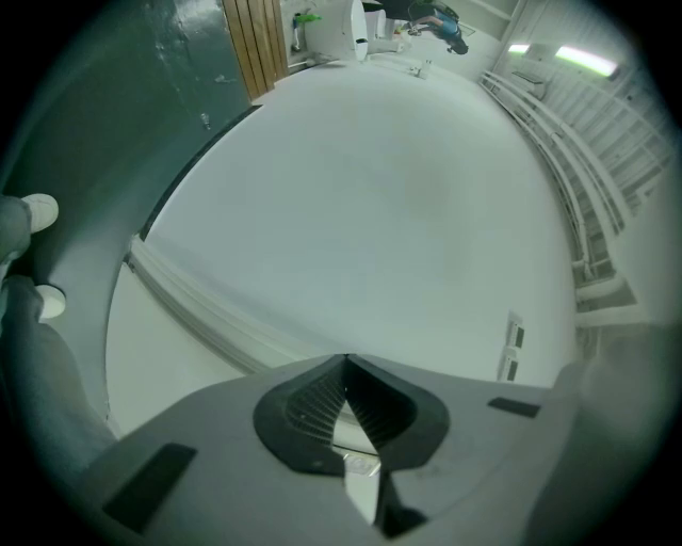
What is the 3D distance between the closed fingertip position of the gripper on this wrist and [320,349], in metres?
0.284

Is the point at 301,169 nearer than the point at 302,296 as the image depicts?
No

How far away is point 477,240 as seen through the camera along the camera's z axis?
1.482ft

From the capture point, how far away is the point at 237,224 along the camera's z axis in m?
0.434

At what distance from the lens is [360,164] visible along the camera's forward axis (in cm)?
50.8

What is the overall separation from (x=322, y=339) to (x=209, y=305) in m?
0.316

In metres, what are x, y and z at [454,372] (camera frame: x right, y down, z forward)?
(0.315, 0.275, 0.348)

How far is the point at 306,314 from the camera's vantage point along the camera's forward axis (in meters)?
0.378

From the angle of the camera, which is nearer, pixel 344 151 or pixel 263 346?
pixel 263 346

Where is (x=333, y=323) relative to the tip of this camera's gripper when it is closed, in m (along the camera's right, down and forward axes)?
(-0.027, 0.067, 0.265)

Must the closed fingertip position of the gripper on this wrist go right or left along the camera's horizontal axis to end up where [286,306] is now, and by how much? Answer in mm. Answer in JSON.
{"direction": "left", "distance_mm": 143}

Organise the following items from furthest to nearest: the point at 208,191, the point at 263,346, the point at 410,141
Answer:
the point at 410,141
the point at 208,191
the point at 263,346

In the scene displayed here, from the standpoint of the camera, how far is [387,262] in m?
0.417

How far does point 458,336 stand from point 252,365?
1.785 ft

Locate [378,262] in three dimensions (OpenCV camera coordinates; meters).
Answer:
(0.100, -0.028, 0.416)

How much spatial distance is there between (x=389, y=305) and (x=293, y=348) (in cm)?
25.3

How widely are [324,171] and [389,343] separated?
1.856 ft

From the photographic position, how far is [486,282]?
1.364 feet

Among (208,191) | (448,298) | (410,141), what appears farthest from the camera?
(410,141)

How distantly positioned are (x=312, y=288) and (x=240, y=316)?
0.200 metres

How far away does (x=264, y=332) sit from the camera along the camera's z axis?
351 millimetres

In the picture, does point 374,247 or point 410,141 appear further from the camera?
point 410,141

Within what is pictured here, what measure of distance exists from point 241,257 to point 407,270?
0.461 m

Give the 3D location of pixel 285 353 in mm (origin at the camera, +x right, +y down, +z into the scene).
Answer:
(-128, 184, 336)

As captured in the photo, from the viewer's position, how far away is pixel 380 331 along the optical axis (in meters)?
0.373

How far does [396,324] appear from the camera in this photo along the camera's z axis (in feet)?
1.240

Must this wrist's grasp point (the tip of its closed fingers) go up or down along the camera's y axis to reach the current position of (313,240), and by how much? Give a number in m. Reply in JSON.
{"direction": "up", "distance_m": 0.143}
